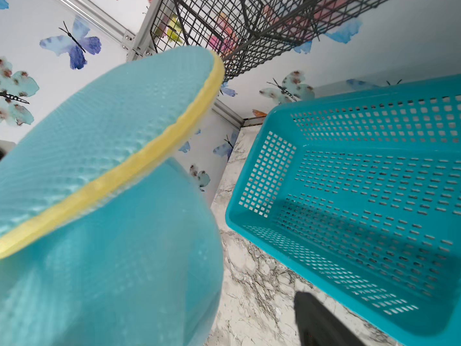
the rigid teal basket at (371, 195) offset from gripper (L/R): right 0.276 metres
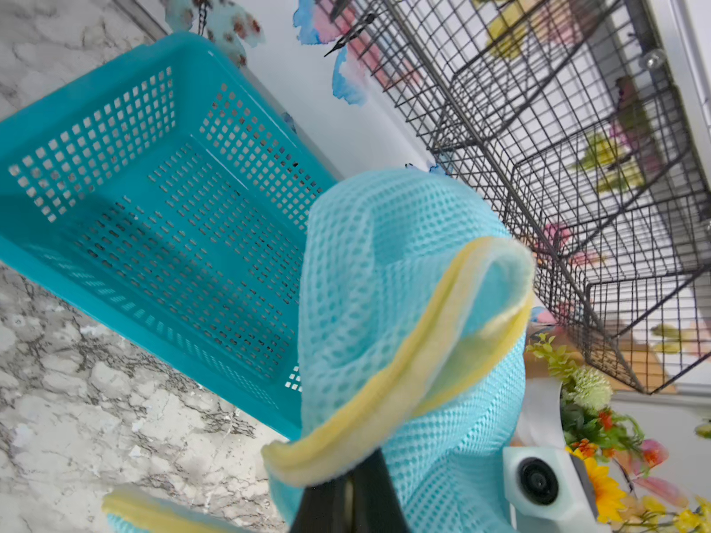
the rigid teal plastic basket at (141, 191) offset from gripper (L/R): left 0.232 metres
